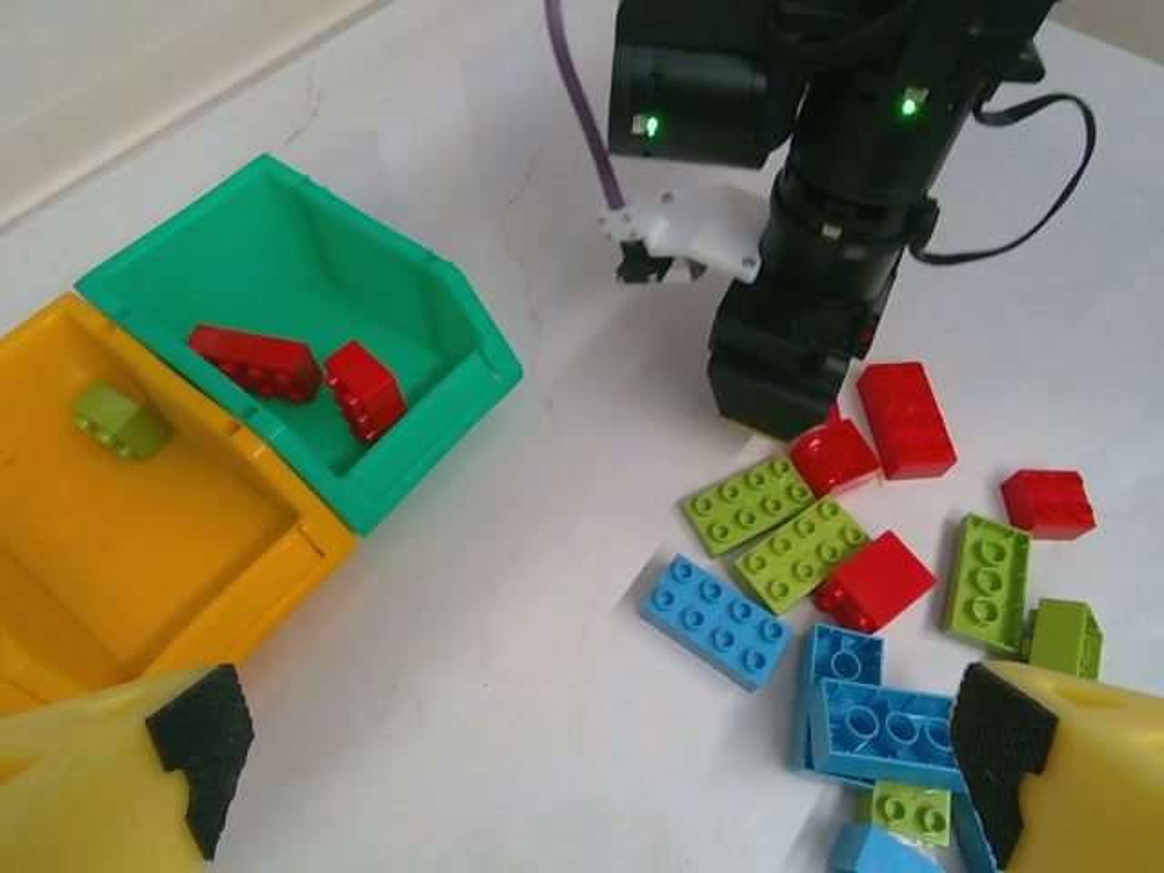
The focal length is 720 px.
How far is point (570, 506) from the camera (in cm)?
37.4
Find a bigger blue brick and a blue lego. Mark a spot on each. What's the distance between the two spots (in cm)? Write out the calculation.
Bigger blue brick: pixel (693, 608), depth ≈ 32.5 cm
Blue lego: pixel (833, 653), depth ≈ 32.7 cm
Difference across the image ≈ 6.8 cm
Depth difference = 32.7 - 32.5 = 0.2 cm
Straight-line distance = √(difference across the image² + depth difference²) = √(6.8² + 0.2²) = 6.8 cm
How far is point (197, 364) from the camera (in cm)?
31.8
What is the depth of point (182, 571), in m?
0.35
